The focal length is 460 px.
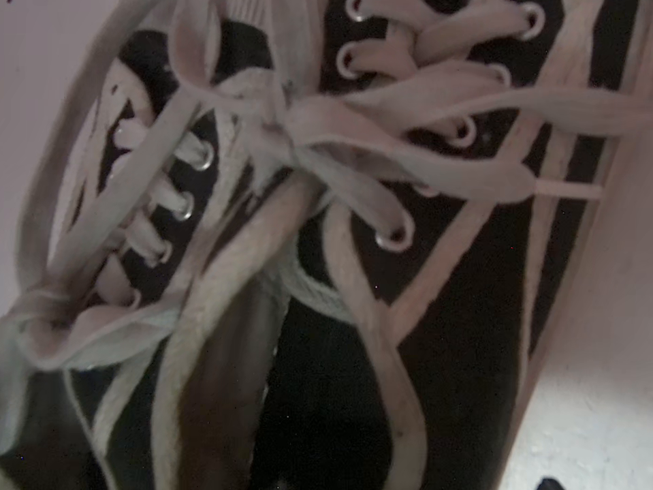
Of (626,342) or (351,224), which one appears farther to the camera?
(626,342)

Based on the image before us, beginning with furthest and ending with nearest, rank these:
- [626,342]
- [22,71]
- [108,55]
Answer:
[22,71] > [108,55] > [626,342]

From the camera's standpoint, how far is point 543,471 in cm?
13.9

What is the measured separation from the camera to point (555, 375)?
5.34 inches

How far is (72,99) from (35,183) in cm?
2.6

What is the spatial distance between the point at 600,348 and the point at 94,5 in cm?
25.9

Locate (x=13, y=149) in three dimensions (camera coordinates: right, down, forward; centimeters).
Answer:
(-15.9, -4.7, 28.1)

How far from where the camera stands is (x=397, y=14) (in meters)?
0.11

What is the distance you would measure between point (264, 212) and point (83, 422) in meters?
0.09

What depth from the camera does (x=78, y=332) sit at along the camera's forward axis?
137mm

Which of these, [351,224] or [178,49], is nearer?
[351,224]

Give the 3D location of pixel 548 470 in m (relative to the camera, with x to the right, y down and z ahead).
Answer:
(0.073, 0.069, 0.138)

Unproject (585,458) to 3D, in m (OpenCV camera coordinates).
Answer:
(0.082, 0.063, 0.132)

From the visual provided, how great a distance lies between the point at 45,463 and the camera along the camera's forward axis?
0.526 ft

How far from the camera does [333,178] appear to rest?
0.309ft

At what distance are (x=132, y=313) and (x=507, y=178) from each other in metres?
0.10

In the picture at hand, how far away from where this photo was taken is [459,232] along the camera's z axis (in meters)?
0.10

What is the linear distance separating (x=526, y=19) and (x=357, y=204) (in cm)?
6.0

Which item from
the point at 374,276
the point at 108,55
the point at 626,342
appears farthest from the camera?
the point at 108,55

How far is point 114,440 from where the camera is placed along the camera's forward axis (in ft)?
0.45

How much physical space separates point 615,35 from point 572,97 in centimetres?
2.2

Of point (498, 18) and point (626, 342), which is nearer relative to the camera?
point (498, 18)

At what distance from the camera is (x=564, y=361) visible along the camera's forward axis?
13.4cm
